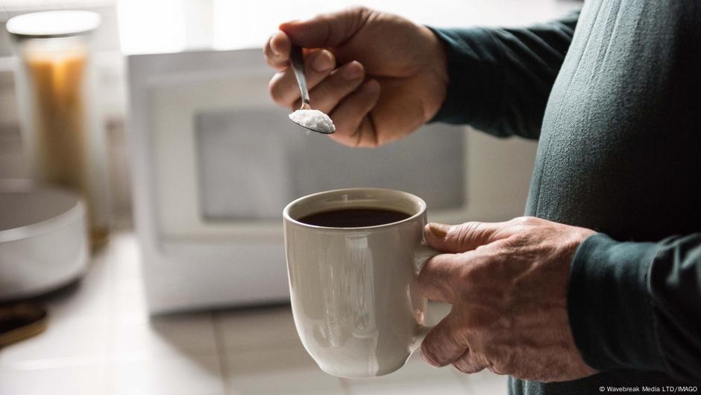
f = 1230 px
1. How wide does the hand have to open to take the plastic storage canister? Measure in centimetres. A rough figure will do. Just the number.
10
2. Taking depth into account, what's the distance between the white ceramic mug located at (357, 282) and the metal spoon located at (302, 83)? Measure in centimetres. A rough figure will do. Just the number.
20
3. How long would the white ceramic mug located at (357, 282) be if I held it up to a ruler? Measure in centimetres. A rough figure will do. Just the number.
11
